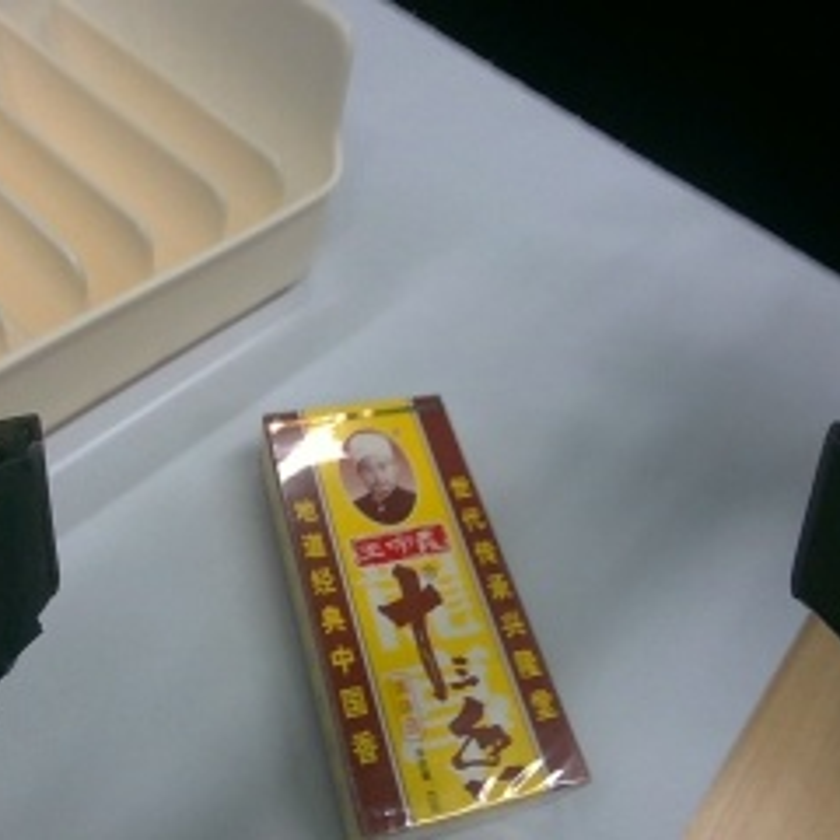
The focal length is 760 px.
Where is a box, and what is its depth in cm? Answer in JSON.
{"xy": [453, 747], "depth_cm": 18.4}
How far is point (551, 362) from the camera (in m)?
0.30
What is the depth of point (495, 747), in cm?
18.5
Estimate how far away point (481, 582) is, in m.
0.21
